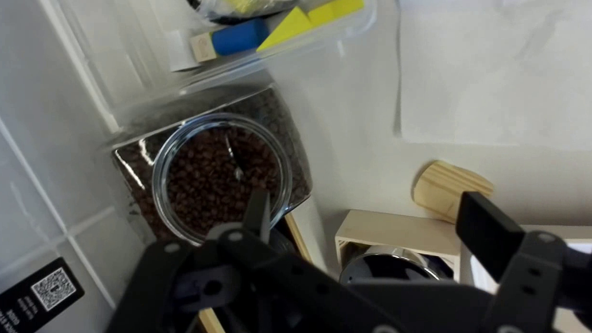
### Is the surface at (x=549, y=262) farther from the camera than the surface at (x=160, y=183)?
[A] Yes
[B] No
[B]

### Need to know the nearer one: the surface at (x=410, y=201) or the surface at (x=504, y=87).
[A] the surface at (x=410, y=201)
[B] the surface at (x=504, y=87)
[B]

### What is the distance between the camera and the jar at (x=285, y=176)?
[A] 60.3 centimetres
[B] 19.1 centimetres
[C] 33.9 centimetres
[C]

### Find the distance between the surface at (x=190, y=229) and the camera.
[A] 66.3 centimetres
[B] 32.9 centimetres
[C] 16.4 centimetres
[B]

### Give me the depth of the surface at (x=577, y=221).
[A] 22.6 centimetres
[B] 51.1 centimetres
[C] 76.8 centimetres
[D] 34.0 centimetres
[D]

